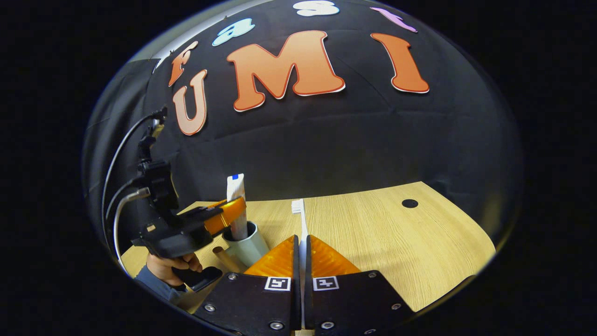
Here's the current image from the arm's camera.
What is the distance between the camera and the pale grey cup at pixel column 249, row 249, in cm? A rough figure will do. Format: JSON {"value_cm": 21}
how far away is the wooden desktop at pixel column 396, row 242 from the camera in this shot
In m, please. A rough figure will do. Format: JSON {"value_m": 0.22}
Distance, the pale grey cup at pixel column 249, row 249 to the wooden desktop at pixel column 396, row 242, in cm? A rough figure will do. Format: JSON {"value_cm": 28}
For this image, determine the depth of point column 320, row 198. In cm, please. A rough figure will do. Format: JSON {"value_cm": 48}
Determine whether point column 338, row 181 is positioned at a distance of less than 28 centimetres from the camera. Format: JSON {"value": false}
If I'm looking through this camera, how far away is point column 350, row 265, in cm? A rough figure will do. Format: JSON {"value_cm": 8}
